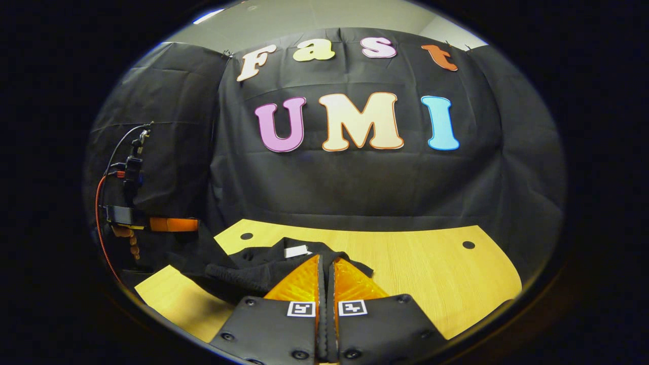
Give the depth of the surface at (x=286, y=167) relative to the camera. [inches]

It's roughly 31.3 inches from the lens.

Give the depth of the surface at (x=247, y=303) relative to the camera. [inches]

It's roughly 2.5 inches from the lens.

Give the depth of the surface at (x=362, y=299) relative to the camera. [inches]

It's roughly 2.9 inches from the lens.

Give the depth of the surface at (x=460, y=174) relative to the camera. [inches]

It's roughly 23.0 inches from the lens.

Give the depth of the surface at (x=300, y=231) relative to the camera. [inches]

It's roughly 24.9 inches from the lens.

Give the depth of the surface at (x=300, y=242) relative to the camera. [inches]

It's roughly 21.1 inches from the lens.

